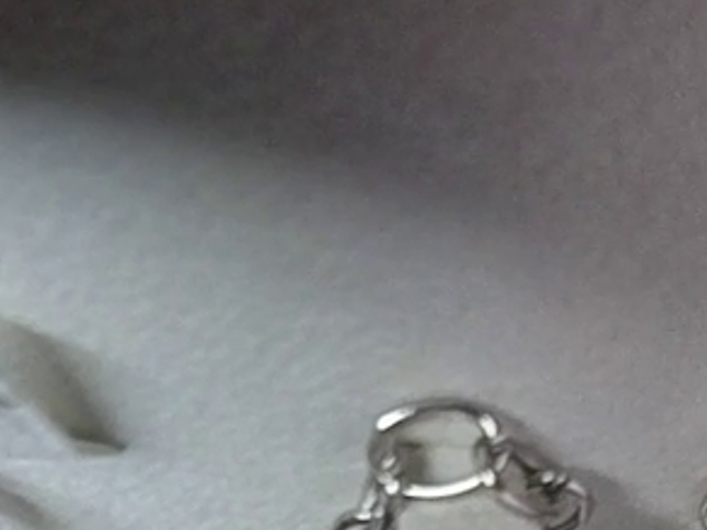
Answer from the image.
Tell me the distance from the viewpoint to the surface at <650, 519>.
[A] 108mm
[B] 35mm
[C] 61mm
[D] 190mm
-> [C]
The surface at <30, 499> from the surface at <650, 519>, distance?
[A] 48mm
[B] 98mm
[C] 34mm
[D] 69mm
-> [A]
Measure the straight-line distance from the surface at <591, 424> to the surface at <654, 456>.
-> 7mm
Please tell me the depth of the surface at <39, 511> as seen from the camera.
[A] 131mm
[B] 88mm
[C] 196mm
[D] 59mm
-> [D]
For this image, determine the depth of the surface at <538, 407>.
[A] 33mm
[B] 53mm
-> [B]
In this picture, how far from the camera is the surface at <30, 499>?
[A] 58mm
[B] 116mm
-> [A]
